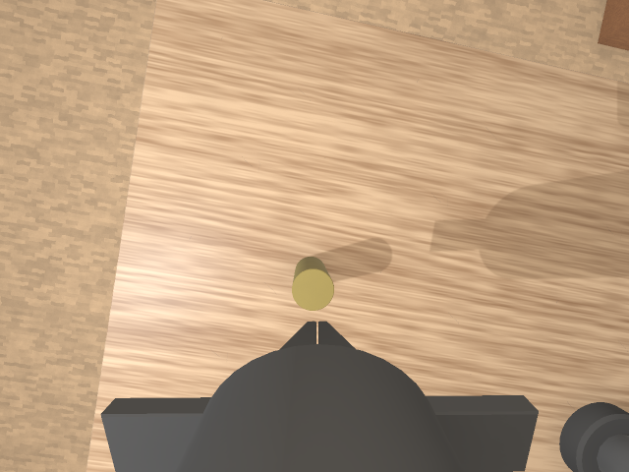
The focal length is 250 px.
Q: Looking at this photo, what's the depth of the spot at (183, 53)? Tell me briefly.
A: It's 24.0 centimetres away.
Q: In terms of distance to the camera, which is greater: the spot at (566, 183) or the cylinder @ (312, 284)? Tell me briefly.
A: The spot at (566, 183) is farther.
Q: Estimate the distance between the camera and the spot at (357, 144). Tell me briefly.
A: Maybe 25.2 centimetres.
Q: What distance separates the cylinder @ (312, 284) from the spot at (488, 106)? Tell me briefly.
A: Around 26.1 centimetres.
